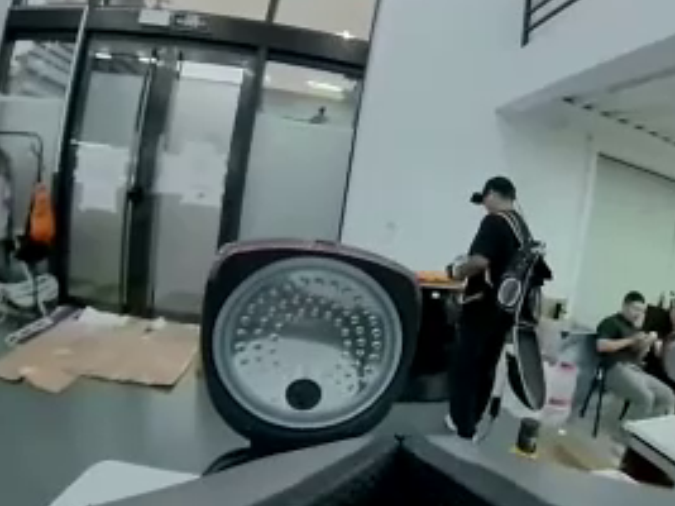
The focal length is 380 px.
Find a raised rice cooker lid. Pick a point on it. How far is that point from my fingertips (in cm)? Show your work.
Where the fingertips would meet: at (422, 425), depth ≈ 11.0 cm
Raised rice cooker lid: at (309, 340), depth ≈ 45.8 cm
Ahead = object depth - fingertip depth = 45.8 - 11.0 = 34.8 cm
Right of the fingertips ≈ -11.5 cm
Down from the fingertips ≈ 5.9 cm
Distance = sqrt(ahead^2 + right^2 + down^2) = sqrt(34.8^2 + (-11.5)^2 + 5.9^2) = 37.1 cm
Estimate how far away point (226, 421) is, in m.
0.43
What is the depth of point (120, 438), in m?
1.56
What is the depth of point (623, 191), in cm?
376.3
